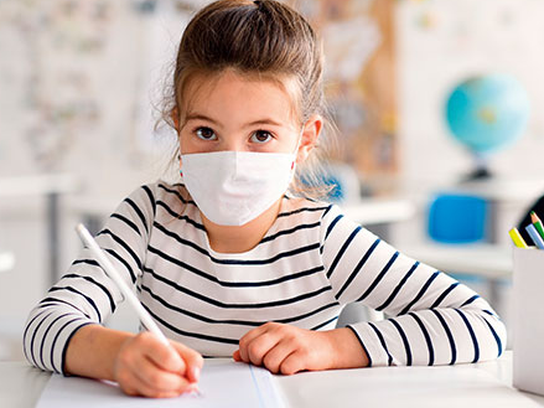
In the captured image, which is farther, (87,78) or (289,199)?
(87,78)

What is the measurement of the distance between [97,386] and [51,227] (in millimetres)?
3163

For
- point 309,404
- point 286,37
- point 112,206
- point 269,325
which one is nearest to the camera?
point 309,404

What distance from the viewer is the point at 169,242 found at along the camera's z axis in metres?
1.18

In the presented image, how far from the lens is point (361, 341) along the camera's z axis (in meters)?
0.98

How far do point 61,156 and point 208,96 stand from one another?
11.7ft

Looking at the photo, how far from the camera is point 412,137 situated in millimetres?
4490

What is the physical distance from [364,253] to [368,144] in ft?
11.1

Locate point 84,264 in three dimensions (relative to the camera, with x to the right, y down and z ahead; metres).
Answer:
(-0.21, 0.07, 1.08)

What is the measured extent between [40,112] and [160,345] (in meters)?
3.84

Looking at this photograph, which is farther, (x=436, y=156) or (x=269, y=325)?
(x=436, y=156)

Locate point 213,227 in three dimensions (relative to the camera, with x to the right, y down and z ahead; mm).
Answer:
(-71, 29, 1182)

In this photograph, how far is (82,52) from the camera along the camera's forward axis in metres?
4.50

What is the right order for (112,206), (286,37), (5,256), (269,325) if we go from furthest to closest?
(112,206) > (5,256) > (286,37) > (269,325)

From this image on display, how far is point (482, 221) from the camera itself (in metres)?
3.24

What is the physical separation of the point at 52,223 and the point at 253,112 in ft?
9.82

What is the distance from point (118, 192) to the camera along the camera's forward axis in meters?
4.06

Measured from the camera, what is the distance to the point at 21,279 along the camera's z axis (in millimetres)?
4548

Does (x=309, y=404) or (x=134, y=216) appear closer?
(x=309, y=404)

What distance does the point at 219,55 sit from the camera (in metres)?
1.11

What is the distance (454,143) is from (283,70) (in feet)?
11.4

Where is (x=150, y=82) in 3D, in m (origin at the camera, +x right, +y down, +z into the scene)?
(-0.57, -0.57, 4.49)

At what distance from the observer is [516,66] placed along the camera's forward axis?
445 centimetres
